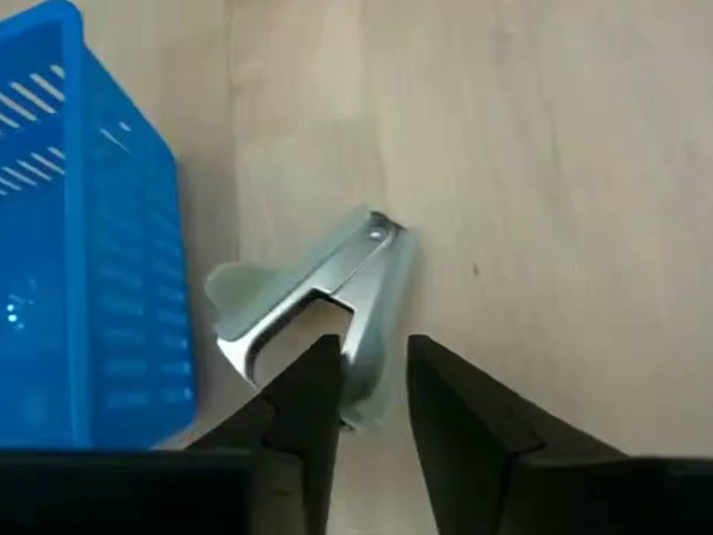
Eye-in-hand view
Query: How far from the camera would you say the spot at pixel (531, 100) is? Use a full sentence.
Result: The distance between the camera and the spot at pixel (531, 100) comes out to 13cm.
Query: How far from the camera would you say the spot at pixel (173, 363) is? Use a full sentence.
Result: The distance between the camera and the spot at pixel (173, 363) comes out to 13cm.
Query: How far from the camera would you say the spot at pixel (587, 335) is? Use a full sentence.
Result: The distance between the camera and the spot at pixel (587, 335) comes out to 12cm.
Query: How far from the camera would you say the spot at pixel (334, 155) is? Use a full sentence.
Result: The distance between the camera and the spot at pixel (334, 155) comes out to 14cm.
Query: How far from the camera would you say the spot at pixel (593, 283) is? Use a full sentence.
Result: The distance between the camera and the spot at pixel (593, 283) comes out to 12cm.
